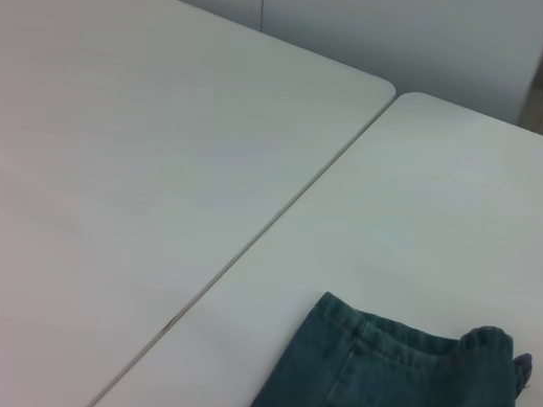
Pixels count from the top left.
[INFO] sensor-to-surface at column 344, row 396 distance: 19 in
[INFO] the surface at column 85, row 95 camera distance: 30 in
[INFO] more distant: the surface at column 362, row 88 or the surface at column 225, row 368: The surface at column 362, row 88
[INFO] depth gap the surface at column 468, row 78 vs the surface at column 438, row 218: 7 in
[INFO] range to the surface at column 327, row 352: 20 in
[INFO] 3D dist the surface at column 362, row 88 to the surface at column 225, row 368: 18 in
